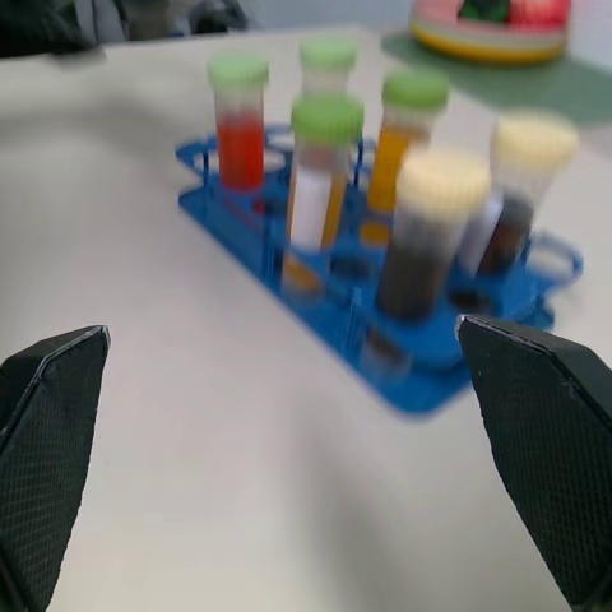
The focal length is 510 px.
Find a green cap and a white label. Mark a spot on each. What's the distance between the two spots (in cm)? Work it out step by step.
Green cap: pixel (325, 117), depth ~ 23.2 cm
White label: pixel (314, 185), depth ~ 25.2 cm
Offset in the image plane ~ 2.7 cm
Depth offset = 25.2 - 23.2 = 2.0 cm
Straight-line distance = sqrt(offset in the image plane**2 + depth offset**2) = sqrt(2.7**2 + 2.0**2) = 3.4 cm
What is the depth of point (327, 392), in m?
0.26
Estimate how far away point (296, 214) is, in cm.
26.8
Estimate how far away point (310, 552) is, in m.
0.20
